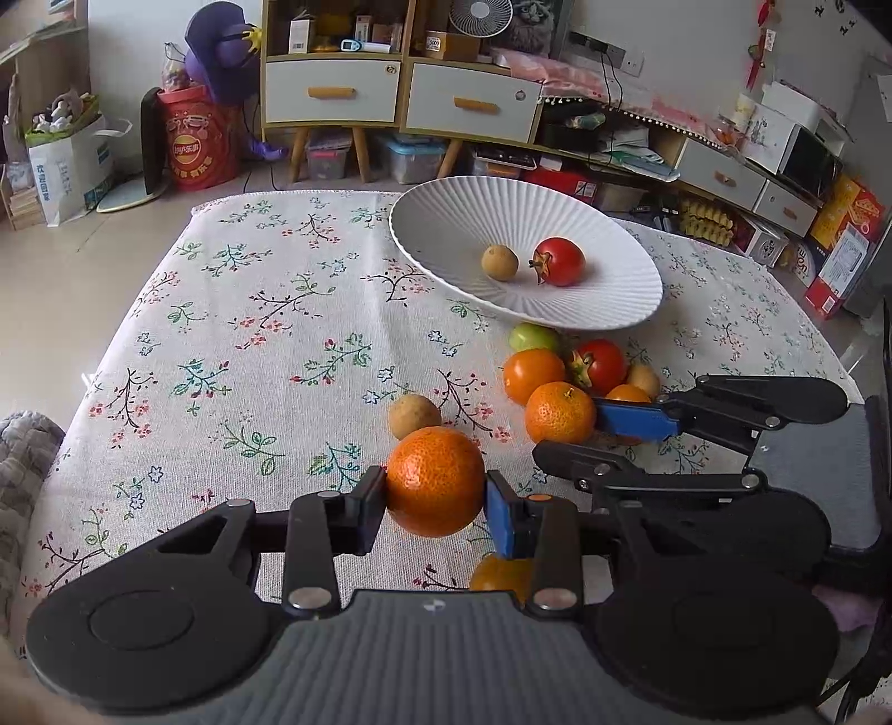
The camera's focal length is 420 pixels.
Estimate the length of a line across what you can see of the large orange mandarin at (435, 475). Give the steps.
True size ≈ 4.0 cm
Edge pixels: (435, 425), (435, 537)
Size in pixels = 537 - 425 = 112 px
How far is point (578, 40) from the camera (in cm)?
96.4
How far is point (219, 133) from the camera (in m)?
0.949
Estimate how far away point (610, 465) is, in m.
0.154
